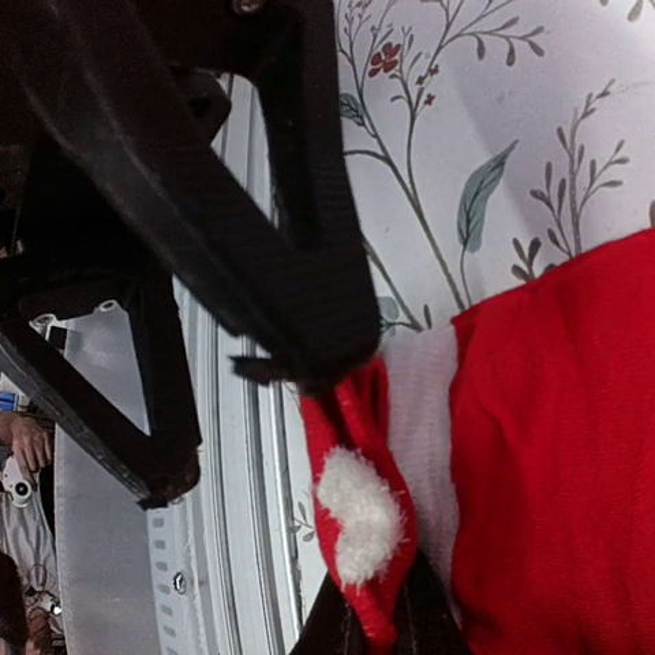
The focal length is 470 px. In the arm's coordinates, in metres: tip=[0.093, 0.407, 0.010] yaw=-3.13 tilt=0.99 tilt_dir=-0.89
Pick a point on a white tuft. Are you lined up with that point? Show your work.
White tuft: at (359, 498)
Spot straight below the gripper: (404, 556)
Gap right in the image ~ 0.019 m (as if seen from straight overhead; perspective puts the point's pixel left of the landing spot)
Gap up in the image ~ 0.018 m
Image right, in the arm's axes = (cos(yaw), sin(yaw)) = (cos(-3.13), sin(-3.13)) = (-1.000, -0.012)
Image up, in the arm's axes = (-sin(yaw), cos(yaw)) = (0.012, -1.000)
Move = gap right * image right + gap up * image up = 0.019 * (-1.000, -0.012) + 0.018 * (0.012, -1.000) = (-0.019, -0.018) m
Target = tip + move = (0.093, 0.407) + (-0.019, -0.018) = (0.074, 0.389) m
Length of the move = sqrt((-0.019)**2 + (-0.018)**2) = 0.026 m
Lined up (within 0.02 m)? 0.026 >= 0.02, so no
